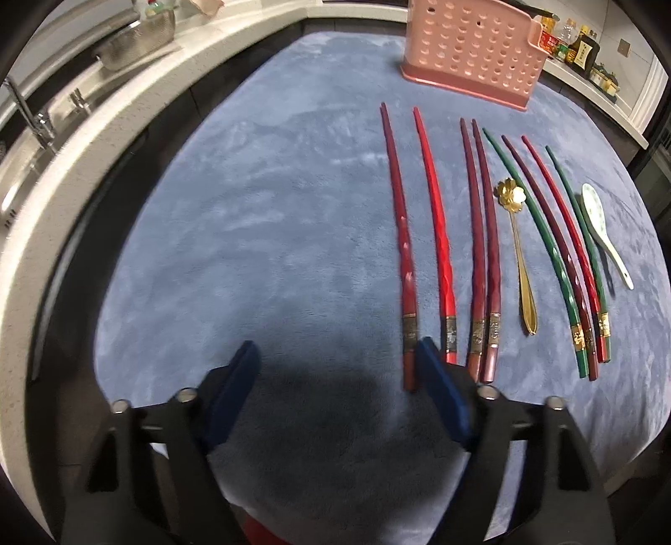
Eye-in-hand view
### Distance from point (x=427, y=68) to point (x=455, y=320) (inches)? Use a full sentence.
The distance separating point (x=455, y=320) and point (x=427, y=68) is roughly 11.3 inches.

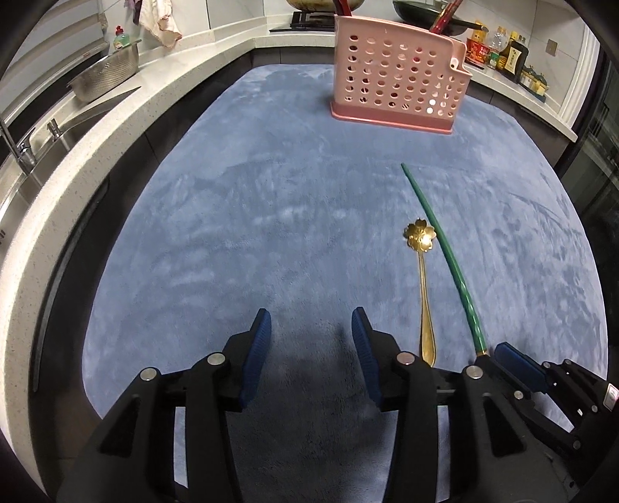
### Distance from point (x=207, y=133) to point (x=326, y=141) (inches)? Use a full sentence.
The distance separating point (x=326, y=141) and point (x=207, y=133) is roughly 6.4 inches.

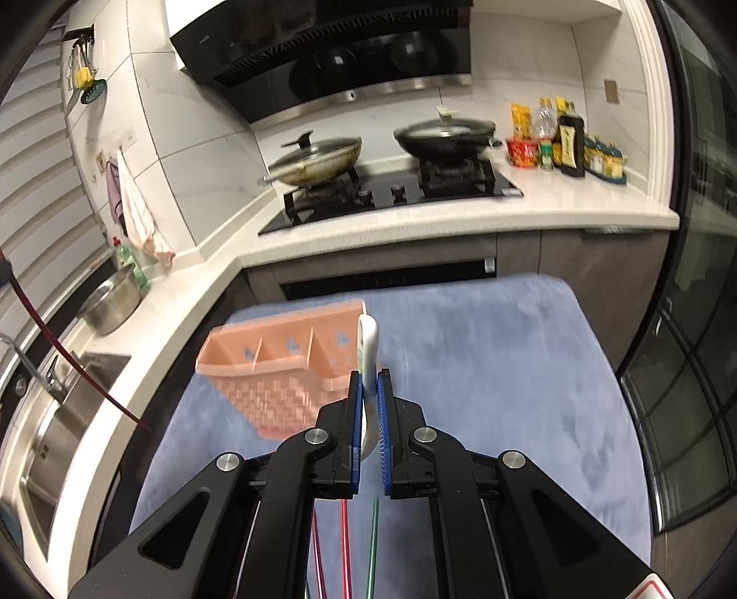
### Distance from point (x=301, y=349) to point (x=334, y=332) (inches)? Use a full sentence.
The distance separating point (x=334, y=332) and point (x=301, y=349) is roughly 1.9 inches.

